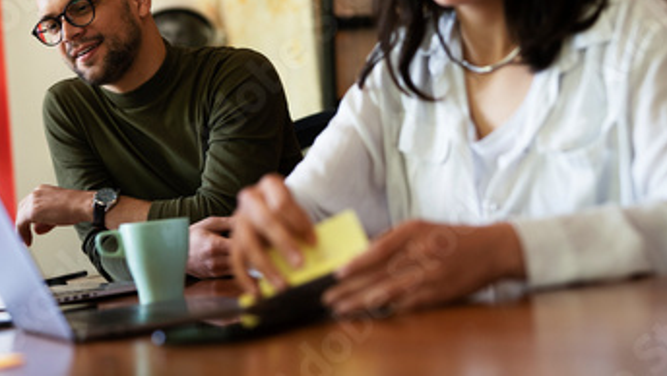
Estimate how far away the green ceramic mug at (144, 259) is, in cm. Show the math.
Opposite edges: (95, 245), (189, 245)
Real span ≈ 11.1 cm
Apparent span = 189 - 95 = 94 px
Focal length ≈ 1150 px
Depth = focal length × real span / apparent span = 1150 × 11.1 / 94 = 135.8 cm
